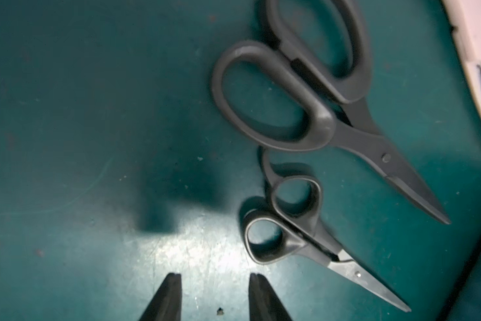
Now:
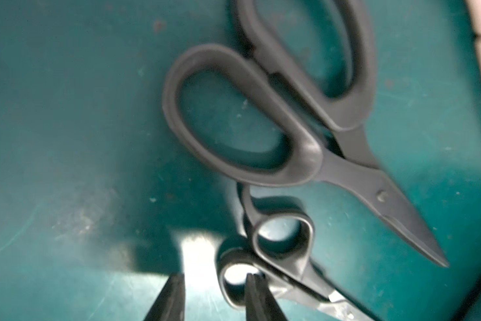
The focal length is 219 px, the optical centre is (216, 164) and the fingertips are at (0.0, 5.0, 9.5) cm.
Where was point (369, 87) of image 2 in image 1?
[367, 66]
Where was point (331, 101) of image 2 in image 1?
[339, 80]
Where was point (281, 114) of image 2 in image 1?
[301, 91]
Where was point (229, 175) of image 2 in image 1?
[261, 142]
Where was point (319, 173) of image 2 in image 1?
[333, 140]
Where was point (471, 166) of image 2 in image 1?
[459, 138]
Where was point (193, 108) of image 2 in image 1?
[234, 90]
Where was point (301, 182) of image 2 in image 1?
[318, 147]
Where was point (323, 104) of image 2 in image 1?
[332, 82]
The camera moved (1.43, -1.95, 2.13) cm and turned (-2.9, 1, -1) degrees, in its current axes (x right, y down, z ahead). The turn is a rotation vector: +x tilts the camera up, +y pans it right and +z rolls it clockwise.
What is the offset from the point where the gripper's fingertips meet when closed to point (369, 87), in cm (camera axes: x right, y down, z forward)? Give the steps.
Same point in image 1: (367, 66)
Lens distortion: small, but non-square pixels can throw off triangulation
Estimated depth ~ 8.0 cm
Right of the camera ~ 5.6 cm
Down from the camera ~ -2.6 cm
From the fingertips = (right, down, depth) - fingertips = (5.6, -2.6, 8.0) - (0.0, 5.0, 9.5) = (5.6, -7.6, -1.5) cm
Would the fingertips close on that exact spot? no
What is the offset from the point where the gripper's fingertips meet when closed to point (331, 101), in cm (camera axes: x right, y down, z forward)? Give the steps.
Same point in image 1: (339, 80)
Lens distortion: small
Without the rotation = (339, 80) rotated by (2.9, -1, 1) degrees = (338, 70)
Disparity in y = 70 - 101 = -31 px
Pixels from centre = 70 - 164 = -94 px
Depth = (focal length * move down - pixels from centre * move ahead) / disparity = (219 * (-1.95) - (-94) * 2.13) / (-31) = (-427.05 - (-200.22)) / (-31) = -226.83 / (-31) = 7.3 cm
Right of the camera = (x - centre x) * depth / focal length = (331 - 216) * 7.3 / 219 = 3.8 cm
Down from the camera = (y - centre y) * depth / focal length = (101 - 164) * 7.3 / 219 = -2.1 cm
From the fingertips = (right, down, depth) - fingertips = (3.8, -2.1, 7.3) - (0.0, 5.0, 9.5) = (3.8, -7.1, -2.2) cm
Would the fingertips close on that exact spot? no
